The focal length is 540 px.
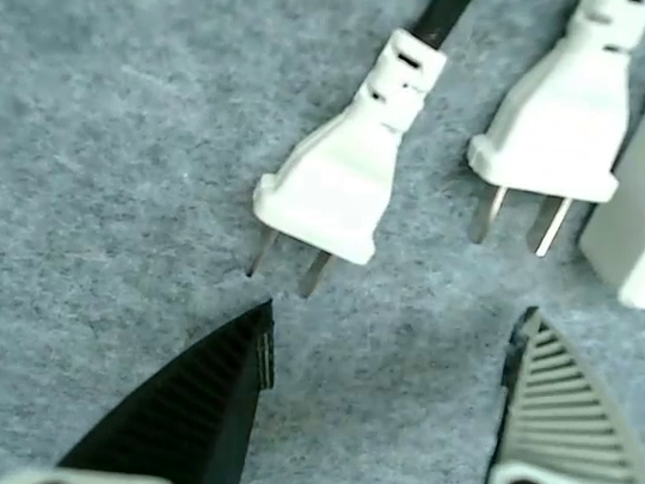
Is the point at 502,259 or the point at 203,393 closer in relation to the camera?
the point at 203,393

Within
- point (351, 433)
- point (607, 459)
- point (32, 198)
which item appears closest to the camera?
point (607, 459)

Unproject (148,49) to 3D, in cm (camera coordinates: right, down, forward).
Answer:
(-2.9, -3.2, 8.8)

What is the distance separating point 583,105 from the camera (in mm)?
86

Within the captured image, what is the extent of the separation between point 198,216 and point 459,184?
5.2 centimetres

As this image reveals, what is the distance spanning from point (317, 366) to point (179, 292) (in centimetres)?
4.0

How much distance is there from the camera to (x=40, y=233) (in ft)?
0.362

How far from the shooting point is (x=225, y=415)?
0.093m

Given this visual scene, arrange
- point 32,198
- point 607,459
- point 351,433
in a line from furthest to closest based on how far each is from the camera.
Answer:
1. point 351,433
2. point 32,198
3. point 607,459

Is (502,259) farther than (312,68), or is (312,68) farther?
(502,259)

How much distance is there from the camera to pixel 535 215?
4.39 inches

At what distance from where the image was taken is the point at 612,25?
0.264ft

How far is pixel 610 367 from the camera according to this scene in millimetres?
143

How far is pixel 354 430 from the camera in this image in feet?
0.514

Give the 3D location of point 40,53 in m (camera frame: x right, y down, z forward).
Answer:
(-0.046, -0.031, 0.087)

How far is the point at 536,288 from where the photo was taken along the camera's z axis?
0.125m

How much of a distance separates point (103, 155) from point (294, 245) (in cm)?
4.1

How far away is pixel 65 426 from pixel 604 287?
0.145m

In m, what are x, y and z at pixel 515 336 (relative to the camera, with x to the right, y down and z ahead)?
(0.041, 0.020, 0.117)

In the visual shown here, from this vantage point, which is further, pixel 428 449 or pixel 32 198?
pixel 428 449

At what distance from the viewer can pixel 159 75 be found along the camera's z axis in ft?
0.298

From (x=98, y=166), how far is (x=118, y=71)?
0.065ft
